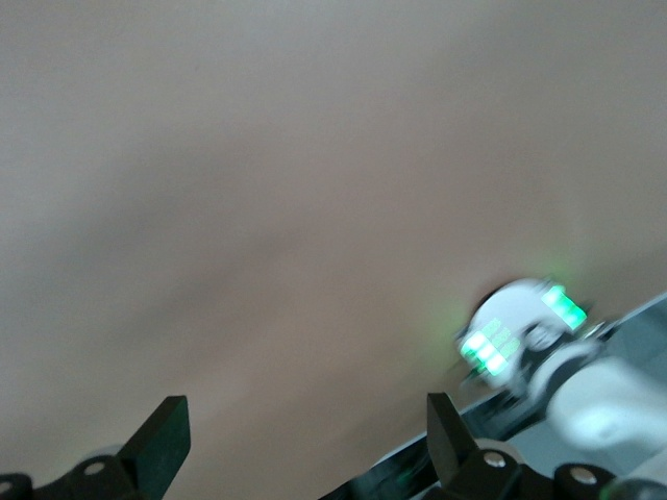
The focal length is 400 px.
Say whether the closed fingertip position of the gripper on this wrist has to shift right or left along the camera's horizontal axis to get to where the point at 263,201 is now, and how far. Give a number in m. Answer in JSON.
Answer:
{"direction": "left", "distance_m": 0.083}

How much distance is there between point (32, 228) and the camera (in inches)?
18.53

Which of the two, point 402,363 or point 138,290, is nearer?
point 138,290

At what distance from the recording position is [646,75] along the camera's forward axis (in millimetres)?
560

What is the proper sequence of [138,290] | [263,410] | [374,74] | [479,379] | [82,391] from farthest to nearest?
[479,379] > [263,410] > [82,391] > [138,290] > [374,74]

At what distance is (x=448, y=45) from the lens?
484 millimetres

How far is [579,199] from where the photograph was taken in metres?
0.64

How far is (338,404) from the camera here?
0.72m

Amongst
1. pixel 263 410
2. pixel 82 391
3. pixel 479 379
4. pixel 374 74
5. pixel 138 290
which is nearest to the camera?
pixel 374 74

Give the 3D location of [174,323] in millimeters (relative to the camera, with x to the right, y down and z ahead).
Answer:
(-230, 102, 571)

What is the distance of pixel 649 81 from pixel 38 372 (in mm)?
952

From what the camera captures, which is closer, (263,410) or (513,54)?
(513,54)

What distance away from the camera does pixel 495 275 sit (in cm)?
66.7

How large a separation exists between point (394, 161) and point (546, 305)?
33.7cm

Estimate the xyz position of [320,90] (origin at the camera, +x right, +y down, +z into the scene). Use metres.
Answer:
(-0.019, -0.191, 0.475)

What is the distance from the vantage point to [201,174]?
48.8 centimetres

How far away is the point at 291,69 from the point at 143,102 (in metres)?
0.17

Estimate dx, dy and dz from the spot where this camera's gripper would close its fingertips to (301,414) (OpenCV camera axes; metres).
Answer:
(-0.050, 0.228, 0.547)

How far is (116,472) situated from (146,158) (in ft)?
1.42

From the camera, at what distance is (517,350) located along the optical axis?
0.61 meters

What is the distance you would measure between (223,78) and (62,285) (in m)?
0.33

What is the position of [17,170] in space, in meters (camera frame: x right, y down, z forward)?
(-0.352, -0.090, 0.440)

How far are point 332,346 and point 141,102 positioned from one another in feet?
1.44

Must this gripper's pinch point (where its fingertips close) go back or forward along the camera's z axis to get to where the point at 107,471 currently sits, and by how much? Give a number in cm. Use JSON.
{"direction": "back", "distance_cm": 6.2}

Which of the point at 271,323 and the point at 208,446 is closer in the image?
the point at 271,323

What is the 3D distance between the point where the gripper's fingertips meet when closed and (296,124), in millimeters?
388

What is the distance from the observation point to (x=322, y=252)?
1.881 feet
